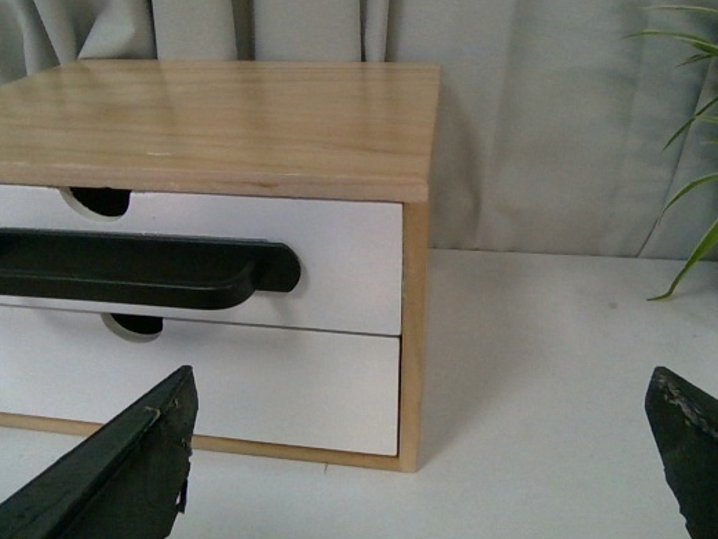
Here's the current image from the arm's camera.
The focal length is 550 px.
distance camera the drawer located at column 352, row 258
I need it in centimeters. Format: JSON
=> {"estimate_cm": 27.8}
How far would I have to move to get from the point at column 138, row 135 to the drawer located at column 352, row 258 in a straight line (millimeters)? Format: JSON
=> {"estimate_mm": 150}
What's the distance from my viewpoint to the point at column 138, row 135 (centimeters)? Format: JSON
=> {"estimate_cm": 31.8}
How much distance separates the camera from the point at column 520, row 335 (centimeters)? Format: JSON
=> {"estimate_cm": 48.8}
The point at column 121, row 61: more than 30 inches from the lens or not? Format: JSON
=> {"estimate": false}
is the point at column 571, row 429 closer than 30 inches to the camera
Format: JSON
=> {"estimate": true}
